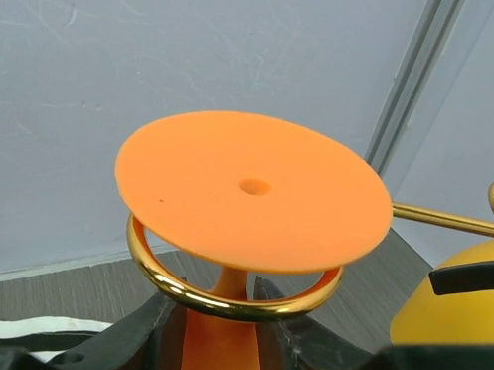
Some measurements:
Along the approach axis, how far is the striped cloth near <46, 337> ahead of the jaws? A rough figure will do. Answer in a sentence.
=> Along the tool axis, the striped cloth near <46, 337> sits beyond the tool tip by 8 centimetres.
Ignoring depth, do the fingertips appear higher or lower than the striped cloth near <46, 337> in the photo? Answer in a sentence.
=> The fingertips are higher in the photo.
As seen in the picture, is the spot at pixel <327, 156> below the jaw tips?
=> No.
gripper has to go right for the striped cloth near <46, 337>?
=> No
